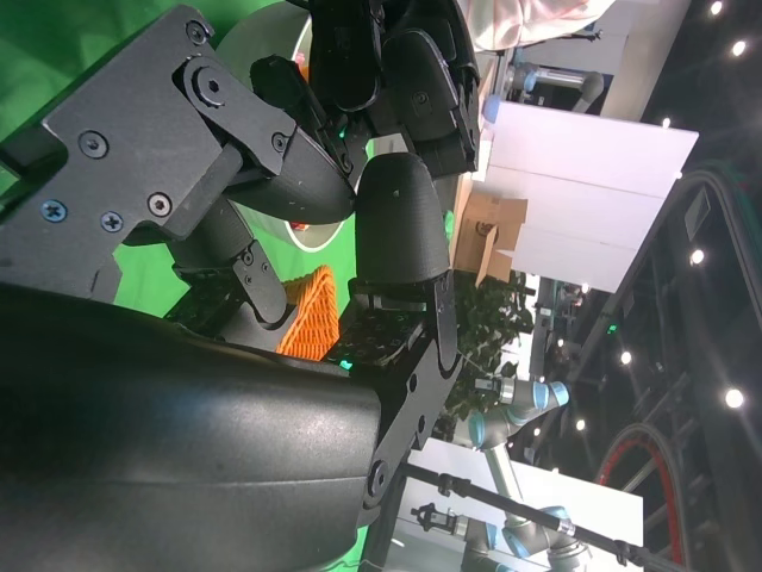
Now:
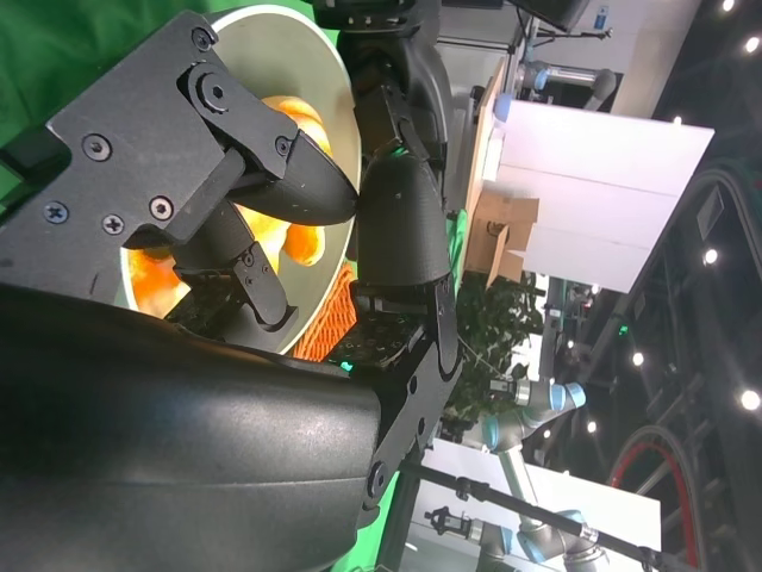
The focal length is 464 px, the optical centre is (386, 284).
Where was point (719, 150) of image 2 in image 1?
[706, 152]
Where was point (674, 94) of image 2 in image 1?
[663, 97]
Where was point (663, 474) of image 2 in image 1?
[650, 472]
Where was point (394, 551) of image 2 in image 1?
[380, 546]
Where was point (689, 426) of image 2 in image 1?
[675, 423]
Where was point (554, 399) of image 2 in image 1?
[537, 398]
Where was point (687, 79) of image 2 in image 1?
[676, 81]
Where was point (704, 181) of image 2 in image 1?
[691, 182]
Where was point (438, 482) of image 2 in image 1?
[423, 479]
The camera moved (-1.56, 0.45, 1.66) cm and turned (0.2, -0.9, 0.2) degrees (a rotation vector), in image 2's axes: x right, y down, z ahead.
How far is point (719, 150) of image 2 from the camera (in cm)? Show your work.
Same point in image 1: (706, 152)
Lens distortion: small
With the camera's turn undone = (706, 152) rotated by (-0.2, 0.9, -0.2) degrees = (716, 151)
Shift in x = 716 - 719 = -3 px, too small to triangulate
Depth ≈ 429.0 cm
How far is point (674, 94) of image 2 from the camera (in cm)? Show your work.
Same point in image 1: (663, 97)
Lens distortion: small
With the camera's turn undone = (663, 97) rotated by (-0.2, 0.9, -0.2) degrees = (672, 96)
Shift in x = 672 - 674 = -2 px, too small to triangulate
Depth ≈ 489.9 cm
